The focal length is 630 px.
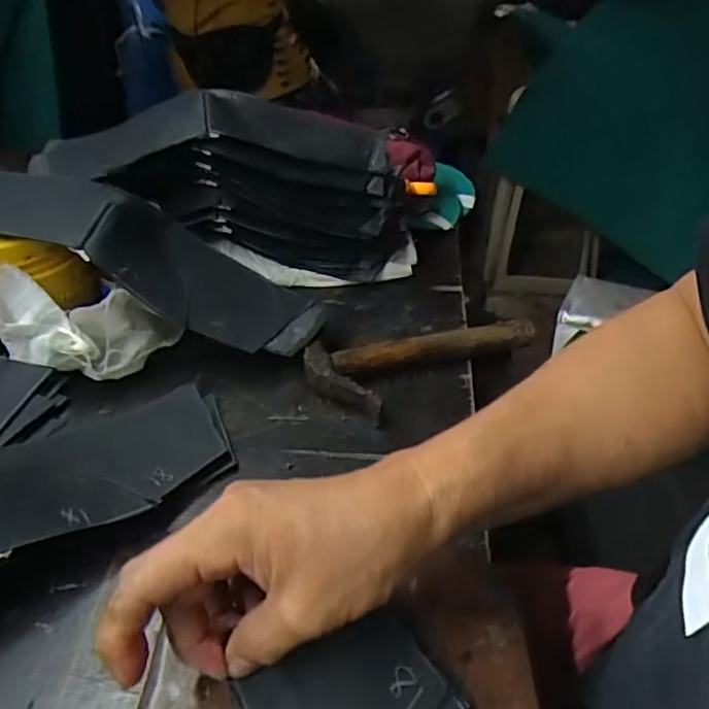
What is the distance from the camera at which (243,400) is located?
1.538 feet

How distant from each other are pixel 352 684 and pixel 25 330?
0.35 m

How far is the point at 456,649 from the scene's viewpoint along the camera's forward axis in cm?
29.0

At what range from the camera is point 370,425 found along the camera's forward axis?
1.456 ft

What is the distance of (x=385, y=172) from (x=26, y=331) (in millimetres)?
332

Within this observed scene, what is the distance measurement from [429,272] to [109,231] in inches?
11.66

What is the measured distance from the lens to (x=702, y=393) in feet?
0.95

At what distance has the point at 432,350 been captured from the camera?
0.48m

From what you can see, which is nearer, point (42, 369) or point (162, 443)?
point (162, 443)

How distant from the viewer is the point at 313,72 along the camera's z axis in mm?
1943

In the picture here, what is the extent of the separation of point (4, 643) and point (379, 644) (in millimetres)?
193

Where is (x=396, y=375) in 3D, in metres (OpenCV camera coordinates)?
(0.033, 0.017, 0.499)

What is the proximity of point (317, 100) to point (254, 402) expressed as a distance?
187.7cm

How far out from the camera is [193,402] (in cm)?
44.5

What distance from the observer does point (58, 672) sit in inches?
11.94

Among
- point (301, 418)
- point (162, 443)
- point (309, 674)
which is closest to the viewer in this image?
point (309, 674)

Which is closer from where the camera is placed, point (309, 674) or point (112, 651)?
point (112, 651)

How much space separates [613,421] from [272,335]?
0.885ft

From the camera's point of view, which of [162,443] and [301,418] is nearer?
[162,443]

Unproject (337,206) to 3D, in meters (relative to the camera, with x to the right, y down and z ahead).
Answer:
(-0.015, -0.131, 0.554)

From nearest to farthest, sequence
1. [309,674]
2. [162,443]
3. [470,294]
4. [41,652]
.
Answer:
[309,674] < [41,652] < [162,443] < [470,294]

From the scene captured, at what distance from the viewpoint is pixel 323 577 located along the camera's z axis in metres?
0.24

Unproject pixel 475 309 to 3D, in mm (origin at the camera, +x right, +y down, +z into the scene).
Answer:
(369, -136, 1908)
